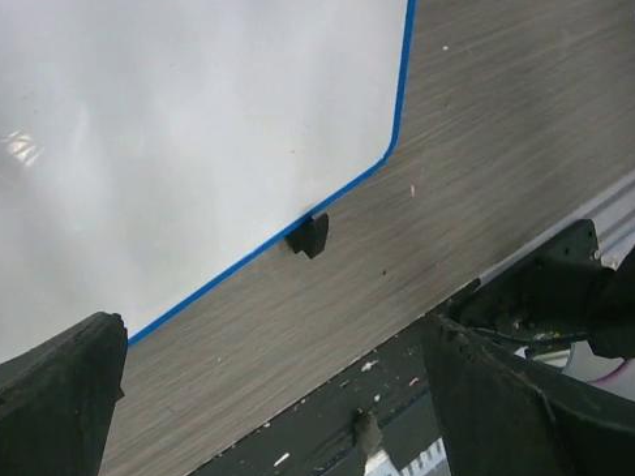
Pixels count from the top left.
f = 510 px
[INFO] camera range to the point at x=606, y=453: 6.8 cm.
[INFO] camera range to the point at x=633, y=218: 57.7 cm.
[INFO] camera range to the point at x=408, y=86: 39.3 cm.
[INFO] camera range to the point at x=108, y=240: 21.6 cm.
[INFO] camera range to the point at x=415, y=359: 41.2 cm.
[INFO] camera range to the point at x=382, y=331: 39.2 cm.
